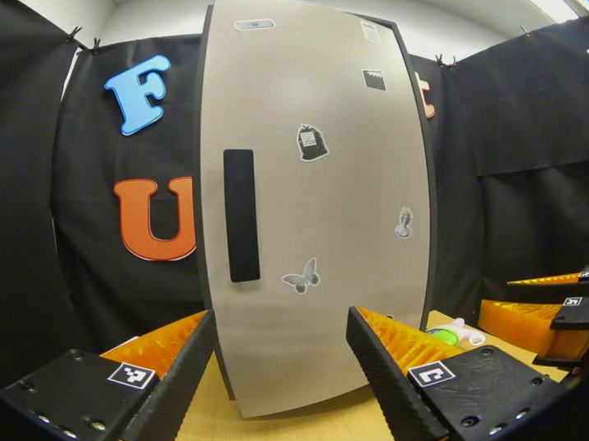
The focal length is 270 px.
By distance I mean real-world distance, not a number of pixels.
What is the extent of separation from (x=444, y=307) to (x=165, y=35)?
1798mm

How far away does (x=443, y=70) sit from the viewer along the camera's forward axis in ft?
3.314

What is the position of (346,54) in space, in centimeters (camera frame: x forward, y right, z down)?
(33.7, 8.7, -30.1)

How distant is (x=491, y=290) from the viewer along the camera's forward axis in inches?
32.97

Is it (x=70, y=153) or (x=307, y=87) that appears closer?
(x=307, y=87)

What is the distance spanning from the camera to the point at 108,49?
649mm

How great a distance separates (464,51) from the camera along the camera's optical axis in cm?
105.9

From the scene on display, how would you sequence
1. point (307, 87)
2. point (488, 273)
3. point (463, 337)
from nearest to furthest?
point (307, 87) → point (463, 337) → point (488, 273)

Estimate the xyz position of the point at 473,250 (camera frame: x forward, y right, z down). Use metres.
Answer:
(0.955, 0.788, 0.171)

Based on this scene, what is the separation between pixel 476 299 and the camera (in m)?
0.928

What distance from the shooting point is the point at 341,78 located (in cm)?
33.6

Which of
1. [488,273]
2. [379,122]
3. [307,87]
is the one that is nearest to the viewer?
[307,87]

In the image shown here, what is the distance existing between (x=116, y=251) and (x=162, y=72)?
29.57 inches

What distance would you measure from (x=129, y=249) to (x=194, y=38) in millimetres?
959

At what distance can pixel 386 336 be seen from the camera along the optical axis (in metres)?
0.115

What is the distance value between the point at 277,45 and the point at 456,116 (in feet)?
3.579

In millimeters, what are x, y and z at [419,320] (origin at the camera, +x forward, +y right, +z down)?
(416, 231, 215)

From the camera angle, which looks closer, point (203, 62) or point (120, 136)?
point (203, 62)

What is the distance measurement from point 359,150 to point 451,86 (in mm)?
1173

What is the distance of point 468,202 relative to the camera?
37.83 inches

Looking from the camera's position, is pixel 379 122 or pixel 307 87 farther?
pixel 379 122

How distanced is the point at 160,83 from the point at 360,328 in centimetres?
101.5

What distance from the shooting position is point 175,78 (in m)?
0.754
